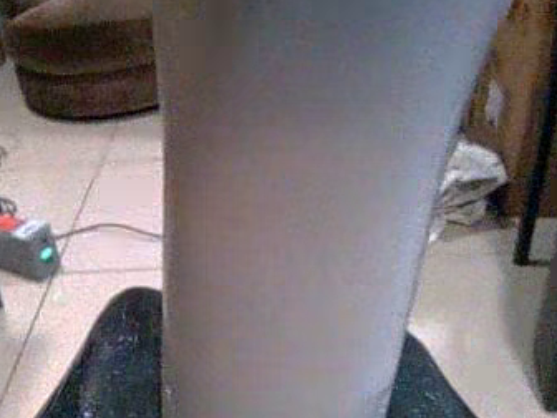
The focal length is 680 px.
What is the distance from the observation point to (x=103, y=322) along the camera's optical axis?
7.3 centimetres

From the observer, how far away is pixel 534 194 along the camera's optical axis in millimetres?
1192

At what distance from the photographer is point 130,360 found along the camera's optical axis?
0.07 metres

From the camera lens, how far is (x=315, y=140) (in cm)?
5.2

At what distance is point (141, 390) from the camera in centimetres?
6.3

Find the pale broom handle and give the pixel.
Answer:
(295,193)

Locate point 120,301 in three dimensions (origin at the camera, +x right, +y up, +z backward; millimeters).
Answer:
(-18, -11, -76)

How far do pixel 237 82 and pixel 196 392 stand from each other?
1.00 inches

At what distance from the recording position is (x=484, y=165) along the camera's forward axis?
54.52 inches

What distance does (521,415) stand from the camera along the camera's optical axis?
0.97 meters

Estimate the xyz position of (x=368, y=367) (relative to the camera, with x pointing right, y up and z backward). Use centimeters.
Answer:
(0.7, -1.3, -5.6)

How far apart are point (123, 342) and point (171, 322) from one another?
0.01 meters

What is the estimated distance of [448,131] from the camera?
0.06 m
